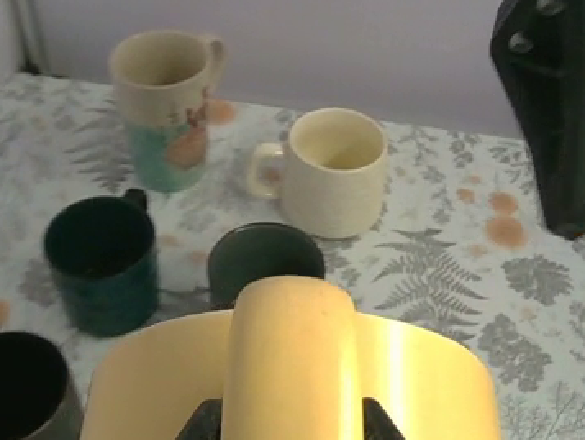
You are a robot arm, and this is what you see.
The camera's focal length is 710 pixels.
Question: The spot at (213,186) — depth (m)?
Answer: 0.724

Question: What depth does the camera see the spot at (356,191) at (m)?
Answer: 0.645

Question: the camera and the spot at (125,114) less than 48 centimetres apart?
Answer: No

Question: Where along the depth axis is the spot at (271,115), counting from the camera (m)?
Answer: 0.808

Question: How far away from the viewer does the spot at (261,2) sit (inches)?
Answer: 31.3

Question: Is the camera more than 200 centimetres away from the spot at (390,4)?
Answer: No

